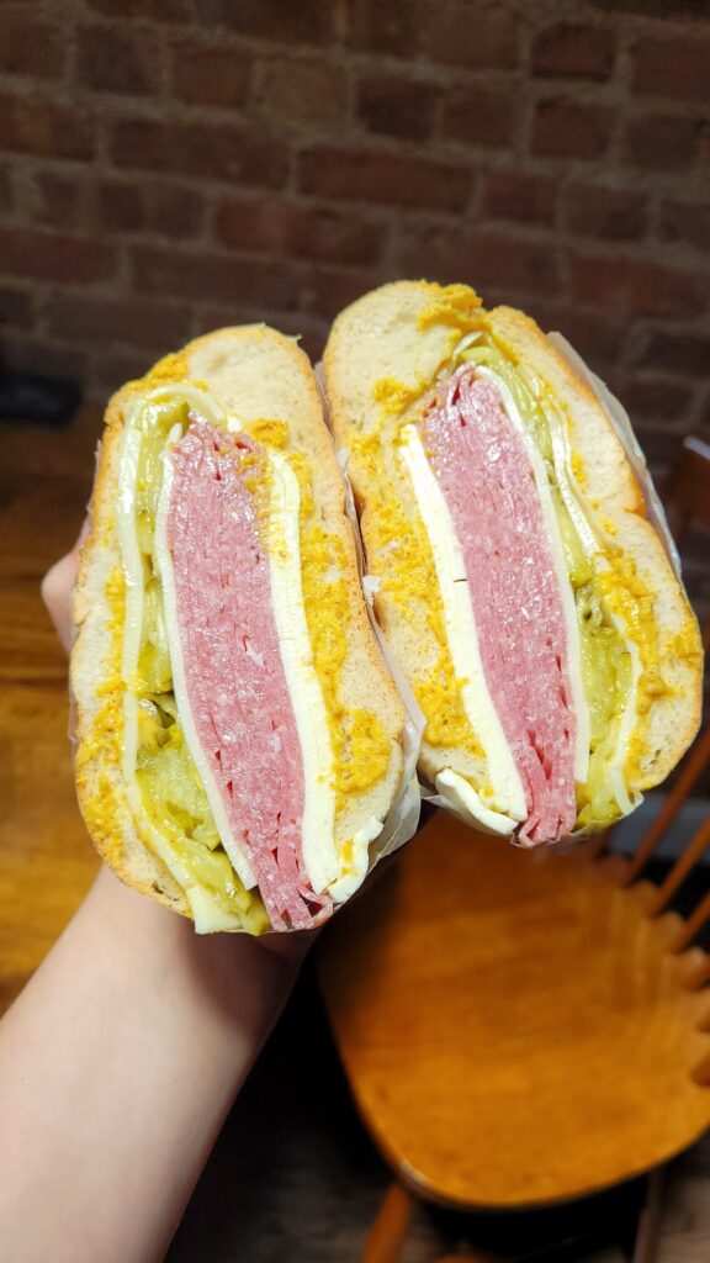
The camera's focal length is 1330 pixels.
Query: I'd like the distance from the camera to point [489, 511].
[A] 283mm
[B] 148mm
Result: A
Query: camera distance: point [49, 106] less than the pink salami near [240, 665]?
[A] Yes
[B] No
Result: B
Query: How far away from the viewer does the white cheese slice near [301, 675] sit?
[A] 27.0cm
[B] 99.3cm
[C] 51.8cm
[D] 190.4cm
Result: A
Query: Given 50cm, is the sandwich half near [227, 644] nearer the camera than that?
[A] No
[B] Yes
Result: B
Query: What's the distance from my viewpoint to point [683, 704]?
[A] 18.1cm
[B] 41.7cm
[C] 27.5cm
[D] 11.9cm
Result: C
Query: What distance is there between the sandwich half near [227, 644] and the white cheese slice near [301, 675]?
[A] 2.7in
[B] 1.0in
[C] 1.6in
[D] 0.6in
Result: D
